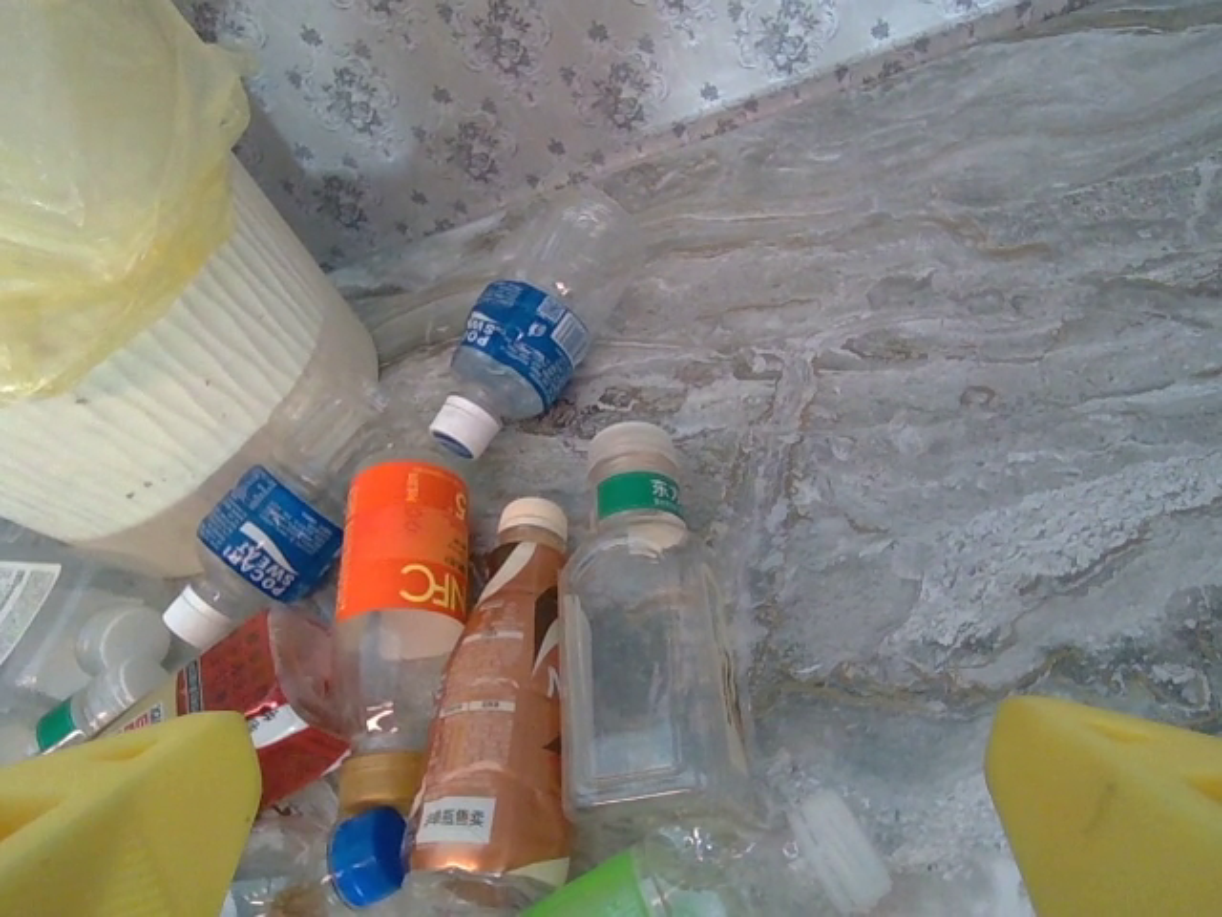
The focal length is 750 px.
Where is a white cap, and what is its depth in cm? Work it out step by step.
Location: (464, 428)
Opposite edges: (440, 411), (488, 443)
Size in the image = √((488 - 440)² + (443 - 411)²) = 58 px
Real size ≈ 2.9 cm
Distance from the camera = focal length × real size / size in the image = 750 × 2.9 / 58 = 37.5 cm
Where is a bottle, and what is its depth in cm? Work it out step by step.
Location: (537, 319)
Opposite edges: (484, 293), (582, 359)
Size in the image = √((582 - 484)² + (359 - 293)²) = 118 px
Real size ≈ 6.2 cm
Distance from the camera = focal length × real size / size in the image = 750 × 6.2 / 118 = 39.4 cm
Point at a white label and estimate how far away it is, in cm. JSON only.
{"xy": [451, 820], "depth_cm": 24.0}
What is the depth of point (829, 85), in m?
0.493
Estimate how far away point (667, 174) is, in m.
0.503
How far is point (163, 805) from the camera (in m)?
0.076
